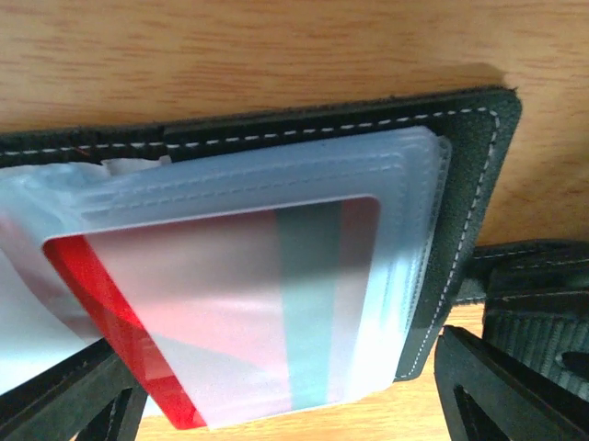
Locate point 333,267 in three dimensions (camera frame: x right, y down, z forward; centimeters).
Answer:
(0.8, 1.0, 7.3)

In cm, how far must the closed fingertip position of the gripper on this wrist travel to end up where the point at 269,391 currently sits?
2.1

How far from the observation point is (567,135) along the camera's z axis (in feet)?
0.22

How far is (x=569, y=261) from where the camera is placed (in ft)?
0.26

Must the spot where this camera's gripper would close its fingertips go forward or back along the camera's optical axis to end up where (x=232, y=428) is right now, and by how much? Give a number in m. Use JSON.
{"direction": "forward", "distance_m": 0.058}

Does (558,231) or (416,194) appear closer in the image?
(416,194)

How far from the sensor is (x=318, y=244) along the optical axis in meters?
0.07

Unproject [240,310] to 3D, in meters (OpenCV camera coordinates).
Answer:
(-0.011, 0.020, 0.078)

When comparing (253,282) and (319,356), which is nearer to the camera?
(253,282)

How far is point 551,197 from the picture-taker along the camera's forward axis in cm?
7.9

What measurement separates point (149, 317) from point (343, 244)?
0.04 metres

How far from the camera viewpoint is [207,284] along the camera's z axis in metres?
0.07

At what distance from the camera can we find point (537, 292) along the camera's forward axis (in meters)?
0.08

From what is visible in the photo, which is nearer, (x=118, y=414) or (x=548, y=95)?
(x=548, y=95)

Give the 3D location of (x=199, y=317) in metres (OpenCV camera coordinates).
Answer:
(-0.020, 0.022, 0.078)

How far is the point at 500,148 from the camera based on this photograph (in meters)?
0.07

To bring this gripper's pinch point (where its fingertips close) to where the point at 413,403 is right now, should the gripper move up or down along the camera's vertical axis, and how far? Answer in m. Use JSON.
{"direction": "down", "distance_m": 0.045}

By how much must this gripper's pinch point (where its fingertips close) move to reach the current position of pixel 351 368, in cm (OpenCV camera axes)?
(1.6, 1.0, 0.8)

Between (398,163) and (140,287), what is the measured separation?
0.174 feet

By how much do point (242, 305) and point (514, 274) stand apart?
64mm

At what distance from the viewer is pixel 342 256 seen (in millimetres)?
71

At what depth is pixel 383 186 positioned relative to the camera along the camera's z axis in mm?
62

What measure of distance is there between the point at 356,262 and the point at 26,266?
0.06 metres

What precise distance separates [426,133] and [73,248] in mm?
63

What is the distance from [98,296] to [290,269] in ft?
0.12
